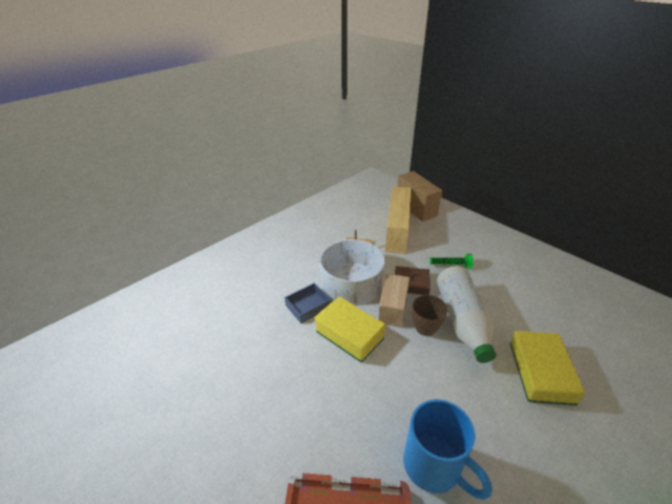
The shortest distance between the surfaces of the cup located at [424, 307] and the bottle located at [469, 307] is 11 mm.
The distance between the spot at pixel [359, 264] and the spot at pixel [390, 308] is 166 mm.
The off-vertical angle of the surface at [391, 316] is 0 deg.
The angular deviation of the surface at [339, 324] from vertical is 89 deg.
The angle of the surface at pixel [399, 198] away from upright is 90 deg.
